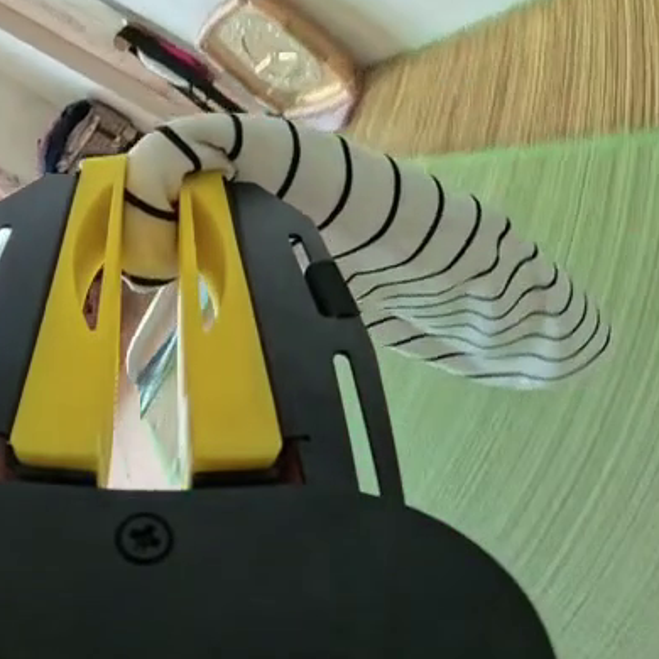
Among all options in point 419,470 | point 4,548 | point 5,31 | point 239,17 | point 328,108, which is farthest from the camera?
point 5,31

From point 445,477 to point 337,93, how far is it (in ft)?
2.59

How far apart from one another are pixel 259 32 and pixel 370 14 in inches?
9.56

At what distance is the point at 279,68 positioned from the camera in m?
0.95

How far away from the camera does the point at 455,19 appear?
0.74 meters

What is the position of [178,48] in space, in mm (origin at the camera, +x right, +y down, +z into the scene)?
(-369, -747, 1061)

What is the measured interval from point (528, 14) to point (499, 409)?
2.001 feet

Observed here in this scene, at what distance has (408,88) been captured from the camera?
34.57 inches

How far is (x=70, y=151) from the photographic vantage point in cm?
175.0

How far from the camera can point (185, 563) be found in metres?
0.05

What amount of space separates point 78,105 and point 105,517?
2.21 m

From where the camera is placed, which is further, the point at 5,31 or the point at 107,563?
the point at 5,31

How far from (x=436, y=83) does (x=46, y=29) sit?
1583 mm

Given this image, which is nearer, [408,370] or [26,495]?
[26,495]

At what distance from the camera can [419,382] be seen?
65.0cm

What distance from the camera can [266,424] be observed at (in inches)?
2.85

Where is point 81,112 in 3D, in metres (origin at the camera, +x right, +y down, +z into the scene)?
(-1.076, -0.952, 1.733)

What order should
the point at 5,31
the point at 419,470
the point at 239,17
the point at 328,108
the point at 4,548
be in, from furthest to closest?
1. the point at 5,31
2. the point at 328,108
3. the point at 239,17
4. the point at 419,470
5. the point at 4,548

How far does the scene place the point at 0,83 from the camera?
189.8 cm

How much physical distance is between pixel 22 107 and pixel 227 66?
186.7 cm

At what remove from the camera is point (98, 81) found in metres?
1.58

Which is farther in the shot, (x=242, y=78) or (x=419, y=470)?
(x=242, y=78)

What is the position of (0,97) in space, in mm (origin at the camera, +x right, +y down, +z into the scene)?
(-1784, -1245, 1926)
